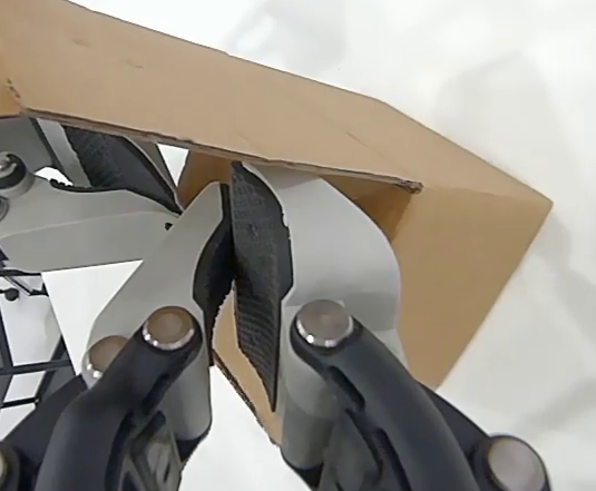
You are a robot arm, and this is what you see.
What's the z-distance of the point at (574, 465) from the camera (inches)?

6.6

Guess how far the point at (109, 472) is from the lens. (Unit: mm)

70

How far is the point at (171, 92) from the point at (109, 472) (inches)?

2.8

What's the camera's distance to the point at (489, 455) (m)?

0.074

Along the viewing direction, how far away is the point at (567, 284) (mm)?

169

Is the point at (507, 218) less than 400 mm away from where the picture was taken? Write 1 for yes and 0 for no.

1

